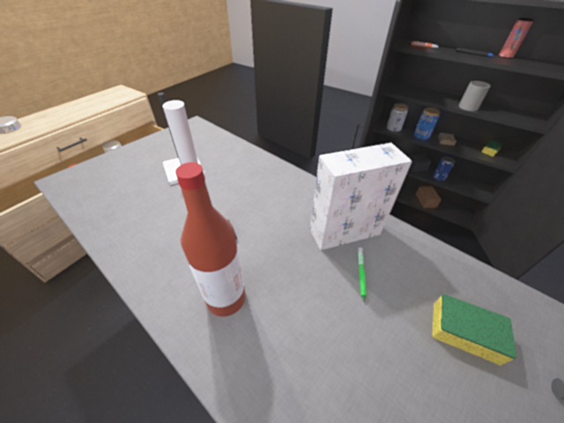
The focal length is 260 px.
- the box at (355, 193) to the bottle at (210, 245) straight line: 11 inches.
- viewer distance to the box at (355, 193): 19 inches.
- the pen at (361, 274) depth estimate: 21 inches.
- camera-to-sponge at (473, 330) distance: 17 inches.
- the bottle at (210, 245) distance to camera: 14 inches.
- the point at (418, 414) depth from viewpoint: 15 inches.
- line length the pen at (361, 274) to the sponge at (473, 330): 8 inches.
